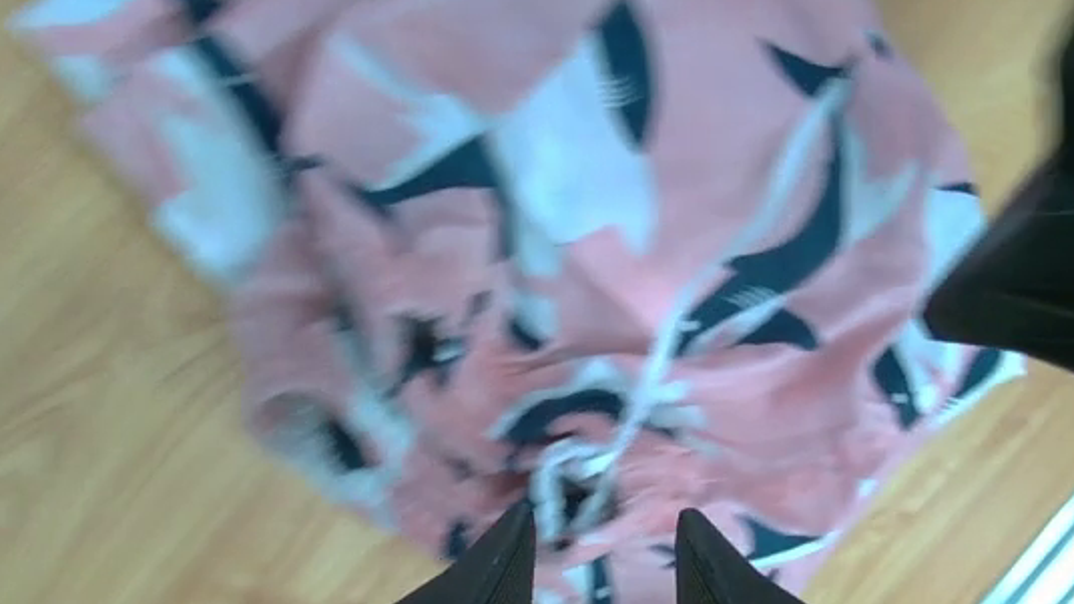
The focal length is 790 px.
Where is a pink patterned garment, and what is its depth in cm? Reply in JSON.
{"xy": [575, 223], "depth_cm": 25.6}
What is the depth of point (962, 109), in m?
0.337
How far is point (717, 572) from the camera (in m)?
0.108
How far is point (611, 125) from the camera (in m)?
0.242
